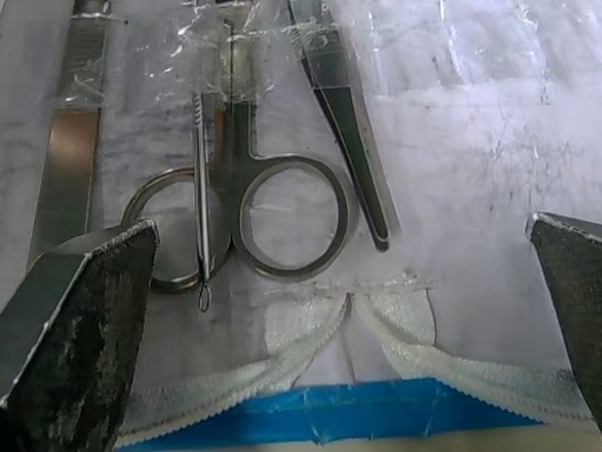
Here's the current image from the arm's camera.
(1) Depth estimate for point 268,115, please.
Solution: 11.6 cm.
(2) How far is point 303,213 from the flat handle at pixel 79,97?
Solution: Approximately 5.7 cm.
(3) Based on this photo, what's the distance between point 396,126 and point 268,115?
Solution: Close to 2.8 cm.
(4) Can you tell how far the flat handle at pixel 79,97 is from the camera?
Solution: About 11.6 cm from the camera.
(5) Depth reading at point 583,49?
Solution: Around 12.1 cm.
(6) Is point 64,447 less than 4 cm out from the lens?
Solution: no
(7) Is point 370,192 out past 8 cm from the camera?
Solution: yes
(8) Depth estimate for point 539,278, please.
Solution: I'd estimate 9.8 cm.
